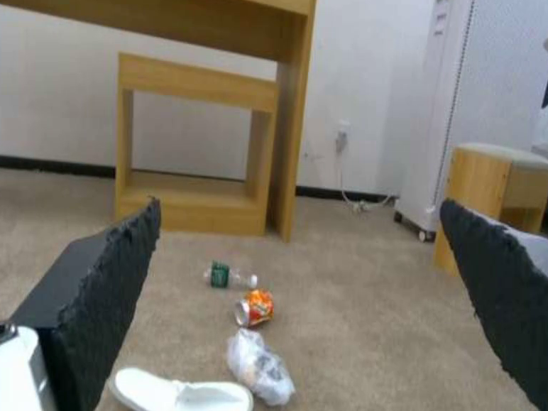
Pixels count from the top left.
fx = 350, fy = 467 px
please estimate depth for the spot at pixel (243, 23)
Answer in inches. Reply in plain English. The depth of the spot at pixel (243, 23) is 60.1 in.
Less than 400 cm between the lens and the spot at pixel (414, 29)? Yes
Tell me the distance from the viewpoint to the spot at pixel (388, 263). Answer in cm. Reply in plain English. Along the camera's viewing axis, the spot at pixel (388, 263) is 142.5 cm out.
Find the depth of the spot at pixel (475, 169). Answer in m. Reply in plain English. From the viewpoint of this photo, the spot at pixel (475, 169) is 1.352 m away.
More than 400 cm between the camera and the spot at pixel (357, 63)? No
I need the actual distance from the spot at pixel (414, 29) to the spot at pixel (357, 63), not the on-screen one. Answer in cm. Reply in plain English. The vector from the spot at pixel (414, 29) to the spot at pixel (357, 63) has a length of 41.6 cm.
